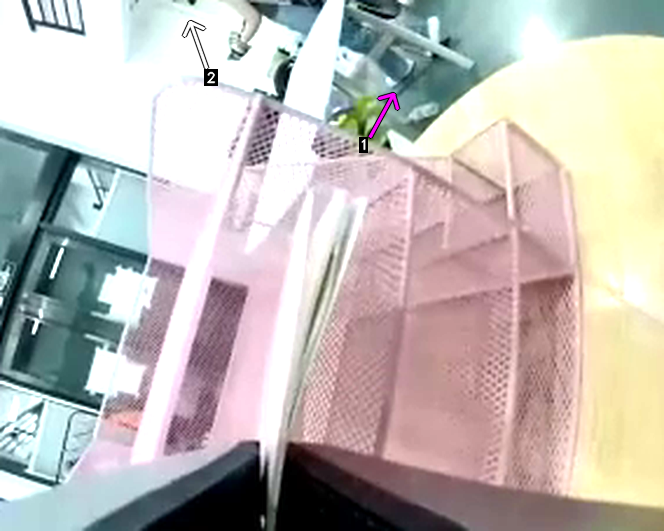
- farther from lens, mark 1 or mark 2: Mark 2.
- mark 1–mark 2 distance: 308 cm.
